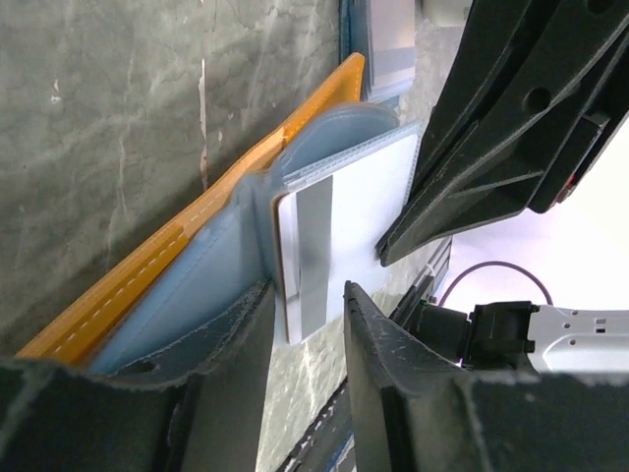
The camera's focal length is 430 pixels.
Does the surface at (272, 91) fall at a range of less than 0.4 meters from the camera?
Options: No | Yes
Yes
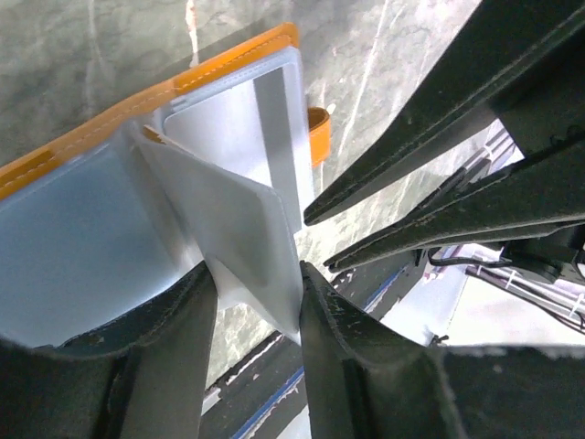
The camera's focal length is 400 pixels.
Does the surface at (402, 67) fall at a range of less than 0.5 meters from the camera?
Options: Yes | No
Yes
